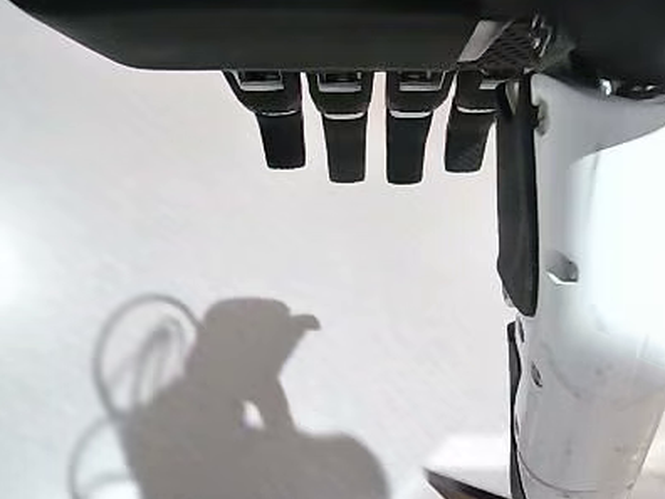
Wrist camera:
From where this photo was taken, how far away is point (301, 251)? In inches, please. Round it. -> The range from the camera to point (301, 251) is 23 in.
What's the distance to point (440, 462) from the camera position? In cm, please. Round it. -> Measured from the camera, point (440, 462) is 54 cm away.
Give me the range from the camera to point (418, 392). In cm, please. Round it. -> Seen from the camera, point (418, 392) lies at a depth of 56 cm.
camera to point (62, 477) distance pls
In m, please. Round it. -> From the viewpoint of this photo, point (62, 477) is 0.48 m away.
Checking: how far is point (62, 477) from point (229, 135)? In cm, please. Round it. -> As the crow flies, point (62, 477) to point (229, 135) is 37 cm.
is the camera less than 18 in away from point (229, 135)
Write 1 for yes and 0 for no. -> 0
